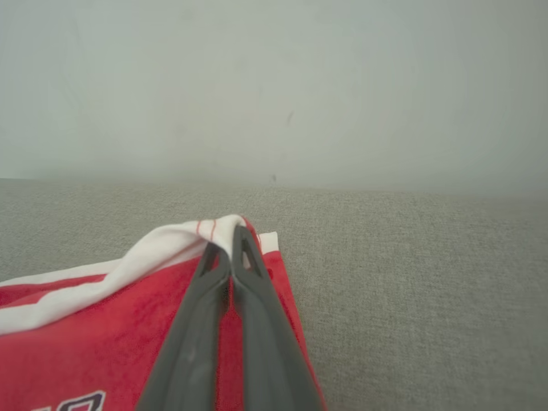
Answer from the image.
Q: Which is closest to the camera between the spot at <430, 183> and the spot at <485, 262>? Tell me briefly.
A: Closer: the spot at <485, 262>
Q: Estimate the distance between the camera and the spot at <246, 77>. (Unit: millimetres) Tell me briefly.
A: I'd say 310 mm.
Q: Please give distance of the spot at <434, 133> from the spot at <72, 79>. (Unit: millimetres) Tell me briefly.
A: Close to 455 mm.
